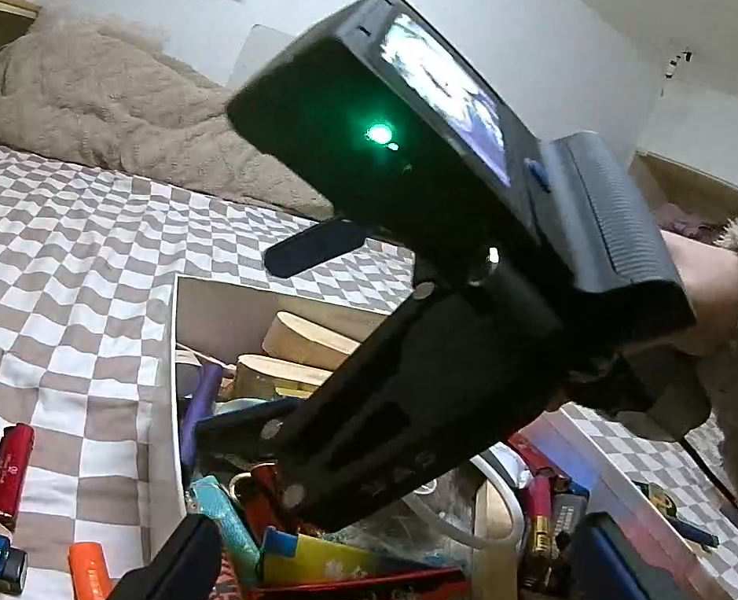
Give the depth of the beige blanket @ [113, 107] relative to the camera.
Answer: Close to 0.824 meters.
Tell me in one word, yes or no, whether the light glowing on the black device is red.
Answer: No
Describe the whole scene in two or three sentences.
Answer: A hand holds a black handheld device with a lit screen and a glowing green light above an open box full of assorted small items. The box sits on a brown and white checkered cloth, with a few more small objects lying around it. A fluffy beige blanket is bunched up in the background against a pale wall.
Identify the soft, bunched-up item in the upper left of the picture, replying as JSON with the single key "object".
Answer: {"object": "beige blanket"}
